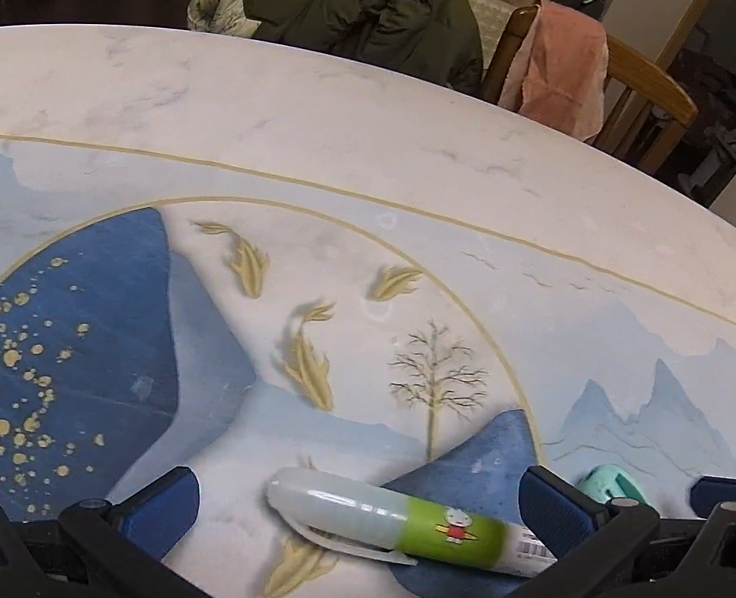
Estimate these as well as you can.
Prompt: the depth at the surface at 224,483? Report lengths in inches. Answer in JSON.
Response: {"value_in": 6}

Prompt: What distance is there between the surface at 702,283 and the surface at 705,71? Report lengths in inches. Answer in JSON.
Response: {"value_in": 152}

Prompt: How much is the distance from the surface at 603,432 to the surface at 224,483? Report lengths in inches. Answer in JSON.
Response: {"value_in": 7}

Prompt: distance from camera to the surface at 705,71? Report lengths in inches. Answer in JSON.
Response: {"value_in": 114}

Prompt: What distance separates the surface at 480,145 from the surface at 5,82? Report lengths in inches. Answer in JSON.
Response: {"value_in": 14}

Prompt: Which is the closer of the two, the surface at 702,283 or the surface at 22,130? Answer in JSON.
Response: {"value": "surface at 22,130"}

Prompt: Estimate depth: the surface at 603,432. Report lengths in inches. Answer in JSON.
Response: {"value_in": 8}

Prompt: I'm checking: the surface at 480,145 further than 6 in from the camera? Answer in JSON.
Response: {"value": true}

